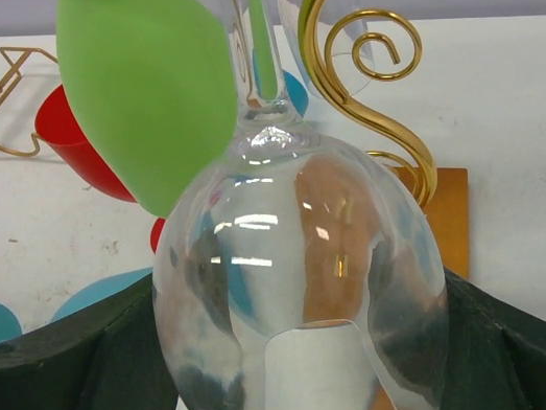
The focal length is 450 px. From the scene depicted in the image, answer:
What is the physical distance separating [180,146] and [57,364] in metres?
0.130

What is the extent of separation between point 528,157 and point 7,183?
57.6 cm

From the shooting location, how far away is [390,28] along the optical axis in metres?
0.554

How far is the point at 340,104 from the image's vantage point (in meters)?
0.218

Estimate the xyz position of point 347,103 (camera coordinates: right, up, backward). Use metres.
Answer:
(0.036, 0.049, -0.217)

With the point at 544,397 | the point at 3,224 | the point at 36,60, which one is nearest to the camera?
the point at 544,397

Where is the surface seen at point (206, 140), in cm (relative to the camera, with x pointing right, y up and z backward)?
(-2.7, 2.7, -19.4)

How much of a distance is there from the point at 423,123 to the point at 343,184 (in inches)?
16.05

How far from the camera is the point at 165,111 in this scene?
0.595 ft

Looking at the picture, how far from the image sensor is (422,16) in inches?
22.08

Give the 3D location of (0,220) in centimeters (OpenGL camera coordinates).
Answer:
(-30.3, -1.7, -53.5)

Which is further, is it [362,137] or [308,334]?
[362,137]

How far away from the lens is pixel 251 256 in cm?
7.9

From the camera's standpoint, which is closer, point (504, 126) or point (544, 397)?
point (544, 397)

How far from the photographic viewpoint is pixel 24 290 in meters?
0.467

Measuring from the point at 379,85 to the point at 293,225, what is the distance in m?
0.463

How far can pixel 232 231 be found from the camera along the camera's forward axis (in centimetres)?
8.0

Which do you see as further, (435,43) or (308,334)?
(435,43)

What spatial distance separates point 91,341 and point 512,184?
396 mm

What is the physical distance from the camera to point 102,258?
0.463 metres

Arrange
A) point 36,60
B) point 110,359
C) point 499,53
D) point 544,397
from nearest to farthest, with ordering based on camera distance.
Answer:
point 544,397, point 110,359, point 499,53, point 36,60

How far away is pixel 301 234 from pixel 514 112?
439 mm

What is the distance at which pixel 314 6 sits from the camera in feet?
0.591
